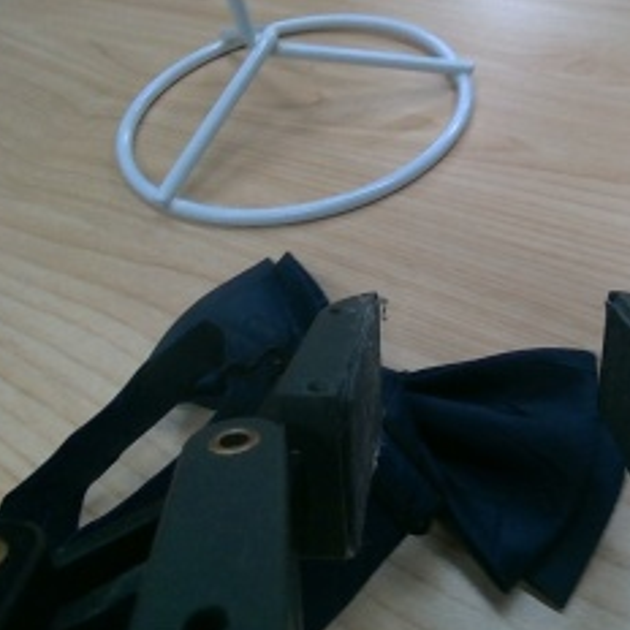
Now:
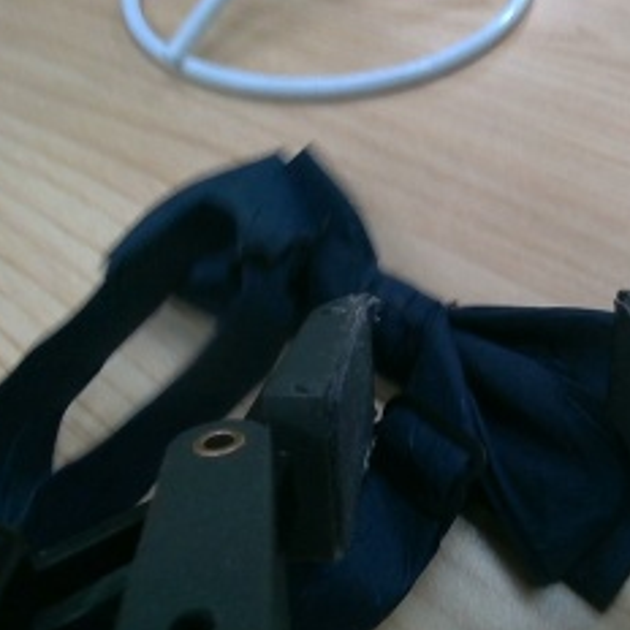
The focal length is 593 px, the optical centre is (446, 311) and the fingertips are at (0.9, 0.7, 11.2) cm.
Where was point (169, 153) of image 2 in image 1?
[163, 283]
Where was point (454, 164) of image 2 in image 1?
[409, 270]
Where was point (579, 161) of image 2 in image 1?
[517, 257]
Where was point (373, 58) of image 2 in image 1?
[336, 181]
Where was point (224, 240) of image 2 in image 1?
[212, 358]
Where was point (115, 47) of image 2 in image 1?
[112, 193]
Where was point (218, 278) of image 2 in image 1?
[209, 385]
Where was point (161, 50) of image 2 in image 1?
[152, 192]
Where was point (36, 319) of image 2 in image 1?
[51, 441]
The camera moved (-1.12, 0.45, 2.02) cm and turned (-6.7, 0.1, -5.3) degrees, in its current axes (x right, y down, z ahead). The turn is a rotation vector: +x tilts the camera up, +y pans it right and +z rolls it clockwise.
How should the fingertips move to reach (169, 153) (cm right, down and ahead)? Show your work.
In image 1: (163, 283)
Lens distortion: small
With the camera's turn undone = (163, 283) rotated by (6.7, -0.1, 5.3) degrees = (165, 186)
Disparity in y = 186 - 153 = 33 px
Pixels from centre = 186 - 311 = -125 px
Depth = (focal length × move down - pixels from centre × move ahead) / disparity = (593 × 0.45 - (-125) × 2.02) / 33 = (266.85 - (-252.5)) / 33 = 519.35 / 33 = 15.7 cm
Right of the camera = (x - centre x) × depth / focal length = (169 - 446) × 15.7 / 593 = -7.3 cm
Down from the camera = (y - centre y) × depth / focal length = (153 - 311) × 15.7 / 593 = -4.2 cm
Offset = (right, down, depth) - fingertips = (-7.3, -4.2, 15.7) - (0.9, 0.7, 11.2) = (-8.2, -4.9, 4.5) cm
Is that point where the fingertips would close? no
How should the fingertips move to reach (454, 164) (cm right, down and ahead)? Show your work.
In image 1: (409, 270)
Lens distortion: small
With the camera's turn undone = (409, 270) rotated by (6.7, -0.1, 5.3) degrees = (415, 196)
Disparity in x = 415 - 454 = -39 px
Pixels from centre = 415 - 446 = -31 px
Depth = (focal length × move right - pixels from centre × move ahead) / disparity = (593 × (-1.12) - (-31) × 2.02) / (-39) = (-664.16 - (-62.62)) / (-39) = -601.54 / (-39) = 15.4 cm
Right of the camera = (x - centre x) × depth / focal length = (454 - 446) × 15.4 / 593 = 0.2 cm
Down from the camera = (y - centre y) × depth / focal length = (164 - 311) × 15.4 / 593 = -3.8 cm
Offset = (right, down, depth) - fingertips = (0.2, -3.8, 15.4) - (0.9, 0.7, 11.2) = (-0.7, -4.5, 4.2) cm
Is that point where the fingertips would close? no
